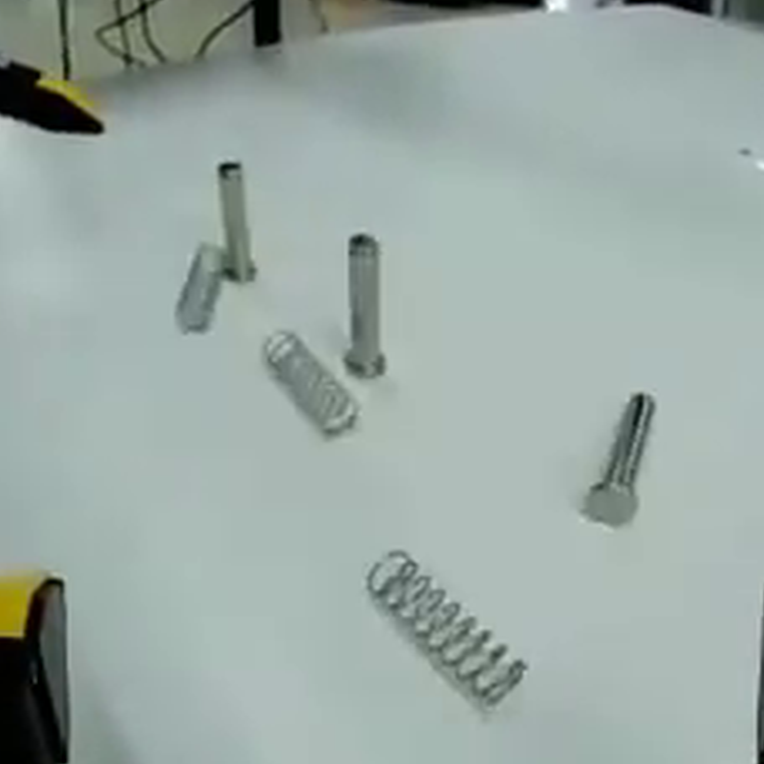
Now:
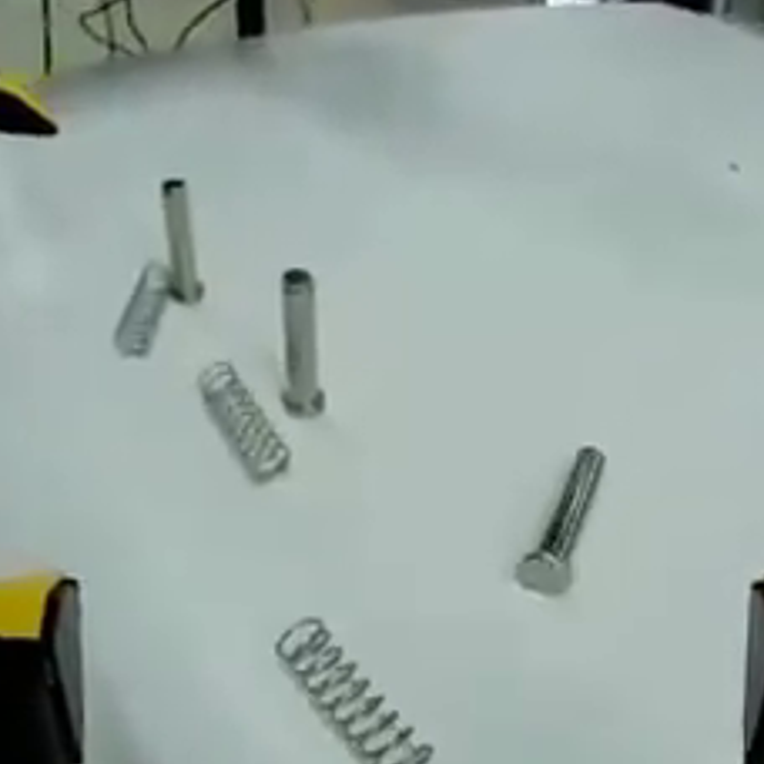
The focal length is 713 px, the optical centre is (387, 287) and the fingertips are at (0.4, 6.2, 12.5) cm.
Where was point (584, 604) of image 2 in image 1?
[645, 532]
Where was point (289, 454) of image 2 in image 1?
[357, 410]
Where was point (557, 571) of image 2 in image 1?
[624, 497]
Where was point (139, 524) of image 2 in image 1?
[208, 485]
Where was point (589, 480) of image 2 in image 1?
[642, 421]
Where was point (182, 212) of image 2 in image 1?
[238, 195]
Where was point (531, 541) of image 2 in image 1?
[593, 475]
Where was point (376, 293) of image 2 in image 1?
[424, 267]
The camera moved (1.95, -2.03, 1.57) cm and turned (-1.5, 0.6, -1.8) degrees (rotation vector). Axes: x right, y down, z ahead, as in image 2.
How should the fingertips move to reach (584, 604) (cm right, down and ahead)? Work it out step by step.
Match in image 1: (645, 532)
Lens distortion: too large to triangulate
Depth ≈ 19.8 cm
Right of the camera ≈ 6.0 cm
Down from the camera ≈ 9.8 cm
From the fingertips = (right, down, depth) - fingertips = (6.0, 9.8, 19.8) - (0.4, 6.2, 12.5) = (5.6, 3.6, 7.3) cm
Would closing now pinch that exact spot? no
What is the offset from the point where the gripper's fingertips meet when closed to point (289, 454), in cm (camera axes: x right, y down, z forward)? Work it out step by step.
Match in image 1: (357, 410)
Lens distortion: small
Corrected for the turn = (357, 410) rotated by (1.5, -0.6, 1.8) degrees = (346, 390)
Shift in y = 390 - 454 = -64 px
Pixels from centre = 390 - 287 = 103 px
Depth = (focal length * move down - pixels from centre * move ahead) / shift = (713 * (-2.03) - 103 * 1.57) / (-64) = (-1447.39 - 161.71) / (-64) = -1609.1 / (-64) = 25.1 cm
Right of the camera ≈ -3.6 cm
Down from the camera ≈ 6.0 cm
From the fingertips = (right, down, depth) - fingertips = (-3.6, 6.0, 25.1) - (0.4, 6.2, 12.5) = (-4.0, -0.2, 12.6) cm
Would closing now pinch that exact spot? no
